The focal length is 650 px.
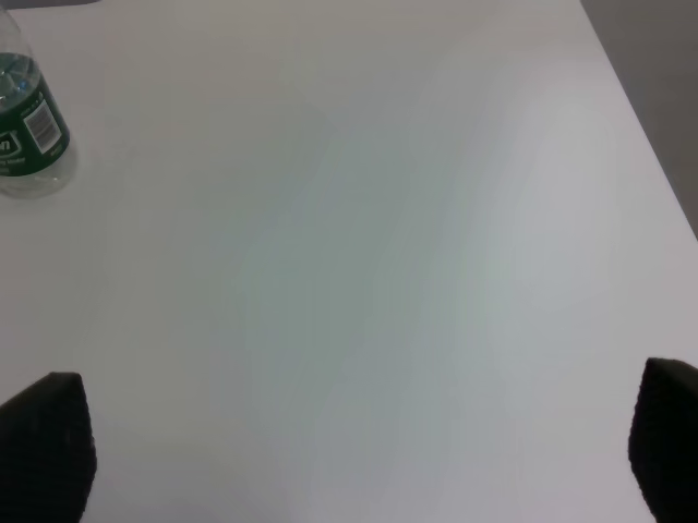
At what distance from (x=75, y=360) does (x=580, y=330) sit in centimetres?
29.3

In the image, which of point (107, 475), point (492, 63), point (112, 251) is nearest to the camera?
point (107, 475)

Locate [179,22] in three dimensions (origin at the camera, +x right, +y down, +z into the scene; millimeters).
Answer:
(-143, -210, 570)

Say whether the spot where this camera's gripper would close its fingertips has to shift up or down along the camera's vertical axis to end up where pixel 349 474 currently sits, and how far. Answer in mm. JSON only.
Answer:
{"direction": "down", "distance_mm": 77}

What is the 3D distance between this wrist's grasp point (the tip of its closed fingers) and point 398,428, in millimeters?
242

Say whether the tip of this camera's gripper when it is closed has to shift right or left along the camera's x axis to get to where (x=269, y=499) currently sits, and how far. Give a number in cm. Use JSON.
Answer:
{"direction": "left", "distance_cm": 4.3}

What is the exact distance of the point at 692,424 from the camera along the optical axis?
0.341ft

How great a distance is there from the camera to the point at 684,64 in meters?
0.855

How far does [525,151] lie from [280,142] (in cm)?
17.9

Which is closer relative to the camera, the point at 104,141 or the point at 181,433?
the point at 181,433

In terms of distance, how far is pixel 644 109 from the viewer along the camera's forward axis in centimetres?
90.4

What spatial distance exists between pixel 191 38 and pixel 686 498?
0.538 meters

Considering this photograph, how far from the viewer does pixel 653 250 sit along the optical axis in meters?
0.430

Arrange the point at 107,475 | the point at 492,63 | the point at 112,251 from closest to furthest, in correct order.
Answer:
the point at 107,475, the point at 112,251, the point at 492,63

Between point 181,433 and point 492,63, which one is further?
point 492,63

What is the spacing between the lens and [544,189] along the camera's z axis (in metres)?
0.460

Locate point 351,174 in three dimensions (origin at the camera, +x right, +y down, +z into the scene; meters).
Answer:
(0.004, -0.065, 0.466)

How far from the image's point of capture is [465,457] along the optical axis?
34.6 centimetres

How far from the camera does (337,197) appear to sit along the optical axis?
1.488 ft

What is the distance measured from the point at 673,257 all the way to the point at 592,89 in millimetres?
166

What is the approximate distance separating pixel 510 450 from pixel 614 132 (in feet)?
0.888

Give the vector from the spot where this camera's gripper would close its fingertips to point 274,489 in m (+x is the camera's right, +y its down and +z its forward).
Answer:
(-0.041, 0.083, 0.214)

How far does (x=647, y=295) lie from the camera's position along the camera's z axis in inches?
16.05

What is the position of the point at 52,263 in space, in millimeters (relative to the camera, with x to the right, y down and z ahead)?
(-185, -2, 418)

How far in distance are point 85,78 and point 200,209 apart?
0.570ft

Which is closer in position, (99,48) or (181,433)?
(181,433)

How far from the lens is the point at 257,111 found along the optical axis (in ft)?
1.656
